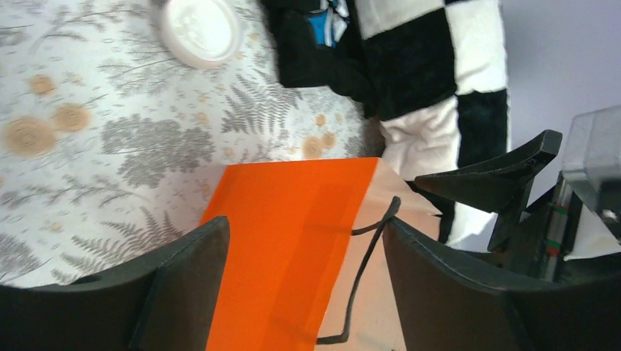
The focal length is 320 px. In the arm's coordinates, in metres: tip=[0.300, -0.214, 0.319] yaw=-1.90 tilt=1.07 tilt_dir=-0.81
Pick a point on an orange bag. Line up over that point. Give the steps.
Orange bag: at (294, 205)
Spot straight below the gripper: (150, 197)
Error right in the image ≈ 0.083 m
Error up in the image ≈ -0.003 m
Image right, in the arm's axes = (cos(yaw), sin(yaw)) = (cos(-1.90), sin(-1.90)) = (-0.323, -0.946)
Image up, in the arm's axes = (-sin(yaw), cos(yaw)) = (0.946, -0.323)
Move = error right × image right + error up × image up = 0.083 × (-0.323, -0.946) + (-0.003) × (0.946, -0.323) = (-0.030, -0.078) m
Goal = tip + move = (0.300, -0.214) + (-0.030, -0.078) = (0.270, -0.292) m
Distance to move = √((-0.030)² + (-0.078)²) = 0.084 m
Lined up before moving (within 0.02 m)? 0.084 ≥ 0.02, so no
